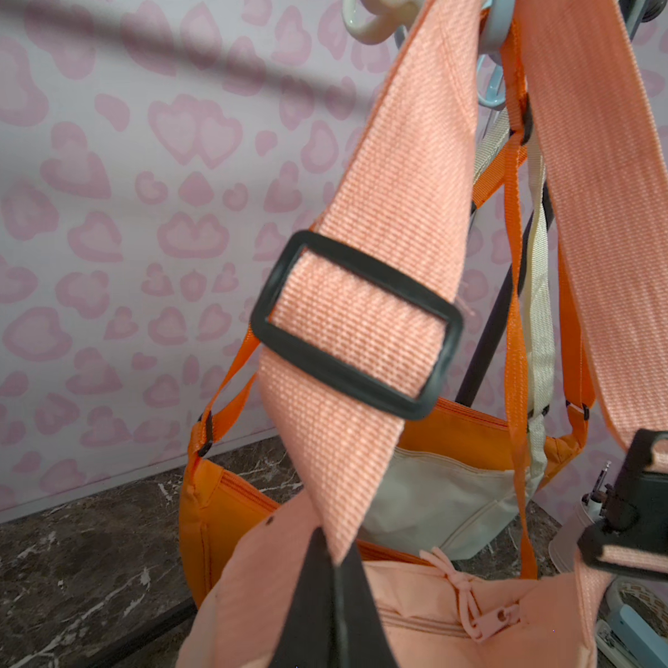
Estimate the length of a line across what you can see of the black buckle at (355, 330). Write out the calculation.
Actual size: about 2.6 cm
Edge pixels: (329, 385), (388, 265)
Size in the image = sqrt((388 - 329)^2 + (385 - 265)^2) = 134 px
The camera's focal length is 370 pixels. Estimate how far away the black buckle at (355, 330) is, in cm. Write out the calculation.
Distance = focal length * actual size / size in the image = 370 * 2.6 / 134 = 7.2 cm
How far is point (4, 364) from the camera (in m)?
0.469
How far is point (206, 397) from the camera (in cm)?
66.7
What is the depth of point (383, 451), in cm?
7.6
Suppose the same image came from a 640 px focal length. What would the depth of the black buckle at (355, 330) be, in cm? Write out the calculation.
Distance = focal length * actual size / size in the image = 640 * 2.6 / 134 = 12.4 cm
